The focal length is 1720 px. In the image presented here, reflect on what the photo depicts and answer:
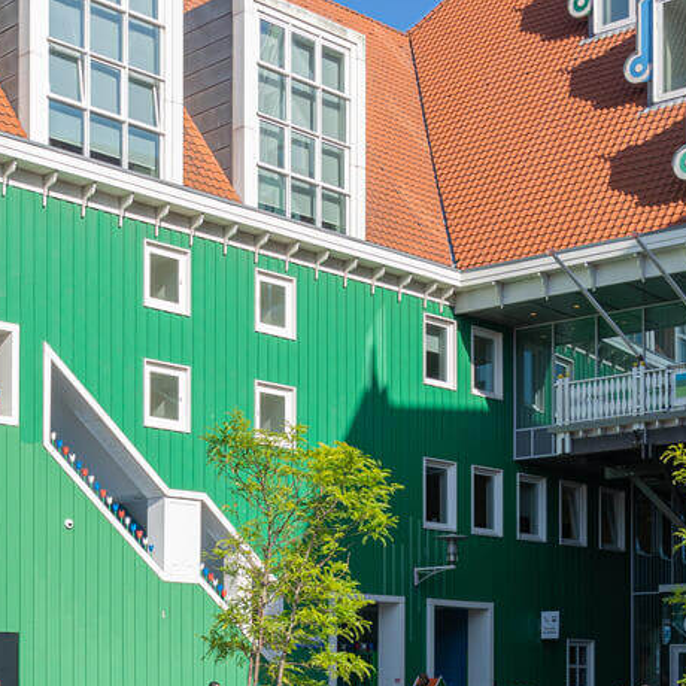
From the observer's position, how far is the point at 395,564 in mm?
34156

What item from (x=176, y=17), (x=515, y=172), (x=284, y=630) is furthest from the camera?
(x=515, y=172)

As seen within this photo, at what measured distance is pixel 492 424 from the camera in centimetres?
3704

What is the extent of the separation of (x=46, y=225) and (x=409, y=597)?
437 inches

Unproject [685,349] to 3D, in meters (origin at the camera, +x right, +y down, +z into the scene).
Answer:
(6.74, 0.14, 34.22)

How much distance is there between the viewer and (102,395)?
29.1 meters

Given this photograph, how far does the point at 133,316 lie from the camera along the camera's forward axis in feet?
98.3

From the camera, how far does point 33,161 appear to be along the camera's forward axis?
27999 millimetres

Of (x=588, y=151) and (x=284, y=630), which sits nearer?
(x=284, y=630)

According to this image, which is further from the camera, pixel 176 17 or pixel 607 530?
pixel 607 530

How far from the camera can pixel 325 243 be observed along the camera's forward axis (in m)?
33.4

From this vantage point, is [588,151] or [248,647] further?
[588,151]

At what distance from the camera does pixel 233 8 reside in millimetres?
32983

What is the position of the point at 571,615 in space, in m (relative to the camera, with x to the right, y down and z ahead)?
(5.13, 6.11, 38.56)

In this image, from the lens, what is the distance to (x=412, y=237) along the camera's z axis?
118ft

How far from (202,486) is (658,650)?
558 inches

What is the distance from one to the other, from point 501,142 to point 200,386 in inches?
433

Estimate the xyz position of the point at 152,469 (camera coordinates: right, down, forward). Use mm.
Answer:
(-3304, 2190, 29683)

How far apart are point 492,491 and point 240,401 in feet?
25.3

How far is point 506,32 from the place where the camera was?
40660mm

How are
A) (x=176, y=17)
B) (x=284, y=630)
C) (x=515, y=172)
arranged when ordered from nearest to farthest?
(x=284, y=630) < (x=176, y=17) < (x=515, y=172)

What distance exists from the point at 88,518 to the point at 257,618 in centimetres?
1113

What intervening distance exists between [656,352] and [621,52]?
22.7ft
